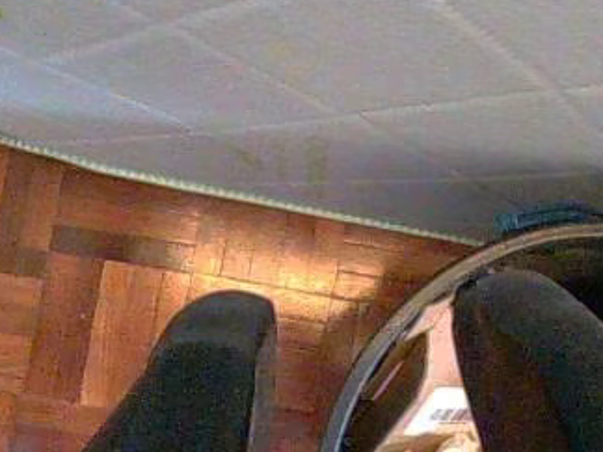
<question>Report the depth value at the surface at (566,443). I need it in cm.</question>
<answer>6.6 centimeters</answer>
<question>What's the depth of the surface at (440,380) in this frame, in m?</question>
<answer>0.459 meters</answer>
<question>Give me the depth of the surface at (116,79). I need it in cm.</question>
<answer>36.8 centimeters</answer>
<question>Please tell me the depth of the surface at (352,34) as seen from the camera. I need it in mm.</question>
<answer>264 millimeters</answer>
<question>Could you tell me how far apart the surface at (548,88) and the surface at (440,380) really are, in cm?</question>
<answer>23.0 centimeters</answer>
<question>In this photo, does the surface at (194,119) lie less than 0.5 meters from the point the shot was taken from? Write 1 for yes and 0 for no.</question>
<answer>1</answer>
